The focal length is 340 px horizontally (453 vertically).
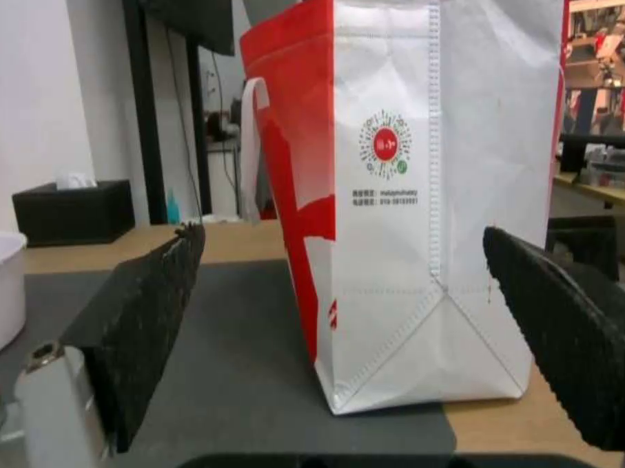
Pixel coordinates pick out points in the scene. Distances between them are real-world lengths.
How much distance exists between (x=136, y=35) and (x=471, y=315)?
99.0cm

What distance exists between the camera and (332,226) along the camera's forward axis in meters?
0.305

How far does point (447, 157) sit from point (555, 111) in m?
0.100

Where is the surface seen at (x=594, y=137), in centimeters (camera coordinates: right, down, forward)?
(94.2, -24.3, 109.1)

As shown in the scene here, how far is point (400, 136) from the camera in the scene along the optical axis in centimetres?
29.4

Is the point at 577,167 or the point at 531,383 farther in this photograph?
the point at 577,167

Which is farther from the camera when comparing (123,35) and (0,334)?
(123,35)

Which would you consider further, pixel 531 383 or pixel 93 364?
pixel 531 383

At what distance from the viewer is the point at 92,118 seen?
868 mm

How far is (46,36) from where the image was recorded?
79.3 cm

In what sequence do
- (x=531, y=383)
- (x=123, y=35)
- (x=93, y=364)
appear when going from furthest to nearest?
(x=123, y=35) > (x=531, y=383) > (x=93, y=364)

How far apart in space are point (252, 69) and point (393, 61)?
0.500ft

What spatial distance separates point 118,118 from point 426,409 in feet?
3.315

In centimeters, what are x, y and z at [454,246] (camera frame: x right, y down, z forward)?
(12.9, 0.9, 30.0)

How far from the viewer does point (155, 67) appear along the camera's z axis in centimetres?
107.5

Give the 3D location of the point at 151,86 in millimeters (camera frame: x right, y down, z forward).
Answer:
(-464, -321, 972)

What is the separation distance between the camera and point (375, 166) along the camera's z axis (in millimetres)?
296

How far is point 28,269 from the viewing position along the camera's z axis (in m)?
0.664

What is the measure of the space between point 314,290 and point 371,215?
3.16 inches

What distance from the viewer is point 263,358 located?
0.408 meters

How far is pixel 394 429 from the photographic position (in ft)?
1.041

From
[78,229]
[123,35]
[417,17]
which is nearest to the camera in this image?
[417,17]

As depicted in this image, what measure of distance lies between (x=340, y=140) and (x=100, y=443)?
0.256 metres
